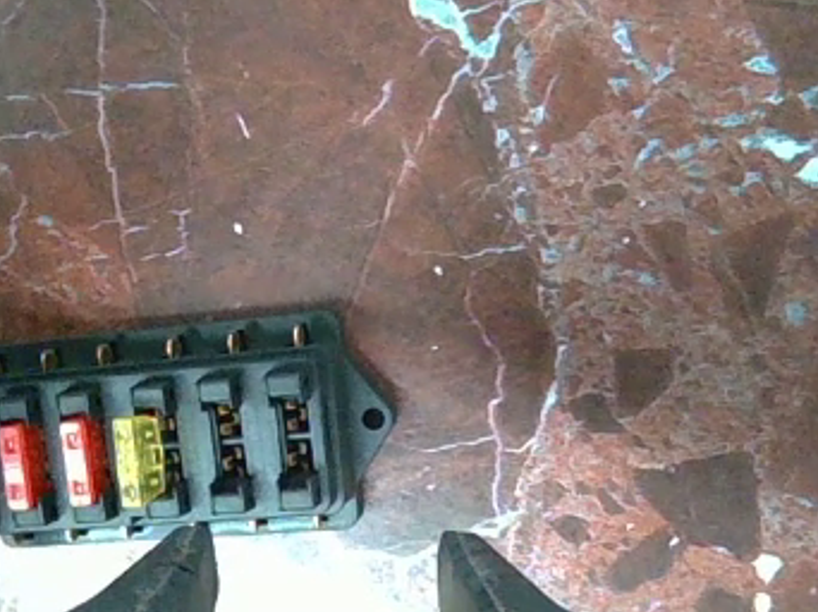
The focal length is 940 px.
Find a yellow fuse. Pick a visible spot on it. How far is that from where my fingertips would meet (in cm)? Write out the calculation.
Where the fingertips would meet: at (296, 547), depth ≈ 14.9 cm
Yellow fuse: at (137, 436), depth ≈ 20.0 cm
Ahead = object depth − fingertip depth = 20.0 − 14.9 = 5.1 cm
Right of the fingertips ≈ -3.6 cm
Down from the fingertips ≈ -1.7 cm
Total distance = √(ahead² + right² + down²) = √(5.1² + (-3.6)² + (-1.7)²) = 6.5 cm
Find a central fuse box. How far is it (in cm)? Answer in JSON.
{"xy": [242, 426], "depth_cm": 20.4}
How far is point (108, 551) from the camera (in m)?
0.244
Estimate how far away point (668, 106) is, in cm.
20.2
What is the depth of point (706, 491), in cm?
21.4
